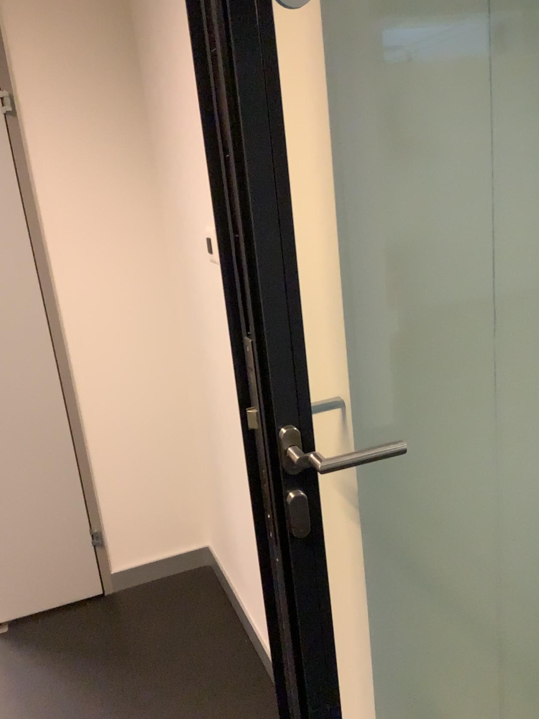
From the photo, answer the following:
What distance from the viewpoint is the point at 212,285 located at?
2.01 meters

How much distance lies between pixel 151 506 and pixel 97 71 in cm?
153

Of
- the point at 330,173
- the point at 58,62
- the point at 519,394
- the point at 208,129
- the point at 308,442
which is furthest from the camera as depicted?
the point at 58,62

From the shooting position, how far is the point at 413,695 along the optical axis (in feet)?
4.29

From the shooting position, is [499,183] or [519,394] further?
[519,394]

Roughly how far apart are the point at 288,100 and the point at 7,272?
4.65ft

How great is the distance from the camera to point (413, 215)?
1.09 m

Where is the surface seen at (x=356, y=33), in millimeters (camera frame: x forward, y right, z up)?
(989, 124, 468)

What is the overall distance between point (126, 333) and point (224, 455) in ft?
2.13

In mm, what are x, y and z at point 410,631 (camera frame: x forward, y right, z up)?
(1271, 263, -508)

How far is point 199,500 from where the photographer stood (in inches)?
102

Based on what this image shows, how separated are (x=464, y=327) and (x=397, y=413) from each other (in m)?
0.19

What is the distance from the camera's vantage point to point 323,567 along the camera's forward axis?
1.05 metres

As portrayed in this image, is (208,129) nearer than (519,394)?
Yes

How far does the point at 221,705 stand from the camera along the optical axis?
1.92m

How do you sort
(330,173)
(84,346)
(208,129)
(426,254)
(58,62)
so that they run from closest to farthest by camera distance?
(208,129), (330,173), (426,254), (58,62), (84,346)

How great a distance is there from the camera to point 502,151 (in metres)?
1.12

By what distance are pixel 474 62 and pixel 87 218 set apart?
1.51 meters

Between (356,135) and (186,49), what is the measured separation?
0.82 m

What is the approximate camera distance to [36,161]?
85.1 inches

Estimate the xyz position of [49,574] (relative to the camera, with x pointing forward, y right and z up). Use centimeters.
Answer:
(247, -80, -78)

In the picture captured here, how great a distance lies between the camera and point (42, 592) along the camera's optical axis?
248 cm

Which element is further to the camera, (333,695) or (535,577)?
(535,577)
